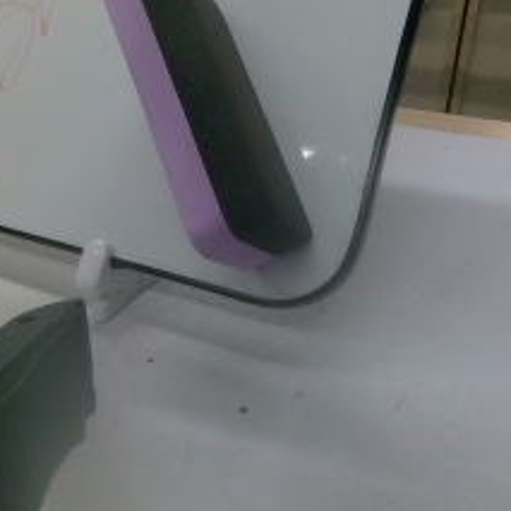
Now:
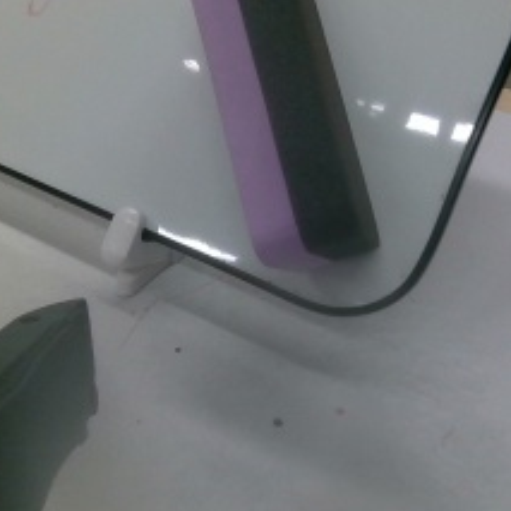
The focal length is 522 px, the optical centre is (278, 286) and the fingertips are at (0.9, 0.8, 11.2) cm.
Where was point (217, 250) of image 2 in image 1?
[173, 264]
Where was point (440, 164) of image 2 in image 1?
[357, 165]
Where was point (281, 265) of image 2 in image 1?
[224, 260]
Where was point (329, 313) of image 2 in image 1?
[279, 306]
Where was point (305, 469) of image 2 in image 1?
[271, 445]
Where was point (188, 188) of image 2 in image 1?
[145, 216]
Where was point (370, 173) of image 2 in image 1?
[298, 179]
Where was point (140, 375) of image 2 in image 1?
[117, 384]
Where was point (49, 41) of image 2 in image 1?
[17, 111]
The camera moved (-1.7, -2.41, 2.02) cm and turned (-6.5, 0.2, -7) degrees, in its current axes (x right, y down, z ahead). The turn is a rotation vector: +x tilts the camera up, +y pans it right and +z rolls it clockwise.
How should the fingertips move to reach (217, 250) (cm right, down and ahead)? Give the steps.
Match in image 1: (173, 264)
Lens distortion: small
Corrected for the turn = (173, 264) rotated by (6.5, -0.2, 7) degrees = (177, 191)
Disparity in y = 191 - 250 = -59 px
Pixels from centre = 191 - 286 = -95 px
Depth = (focal length × move down - pixels from centre × move ahead) / disparity = (522 × (-2.41) - (-95) × 2.02) / (-59) = (-1258.02 - (-191.9)) / (-59) = -1066.12 / (-59) = 18.1 cm
Right of the camera = (x - centre x) × depth / focal length = (217 - 278) × 18.1 / 522 = -2.1 cm
Down from the camera = (y - centre y) × depth / focal length = (250 - 286) × 18.1 / 522 = -1.2 cm
From the fingertips = (right, down, depth) - fingertips = (-2.1, -1.2, 18.1) - (0.9, 0.8, 11.2) = (-3.0, -2.0, 6.9) cm
Between the fingers? no
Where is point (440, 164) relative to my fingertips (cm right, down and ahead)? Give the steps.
Match in image 1: (357, 165)
Lens distortion: small
Corrected for the turn = (357, 165) rotated by (6.5, -0.2, 7) degrees = (376, 112)
Disparity in x = 376 - 440 = -64 px
Pixels from centre = 376 - 278 = 98 px
Depth = (focal length × move right - pixels from centre × move ahead) / disparity = (522 × (-1.7) - 98 × 2.02) / (-64) = (-887.4 - 197.96) / (-64) = -1085.36 / (-64) = 17.0 cm
Right of the camera = (x - centre x) × depth / focal length = (440 - 278) × 17.0 / 522 = 5.3 cm
Down from the camera = (y - centre y) × depth / focal length = (164 - 286) × 17.0 / 522 = -4.0 cm
From the fingertips = (right, down, depth) - fingertips = (5.3, -4.0, 17.0) - (0.9, 0.8, 11.2) = (4.4, -4.8, 5.8) cm
Between the fingers? no
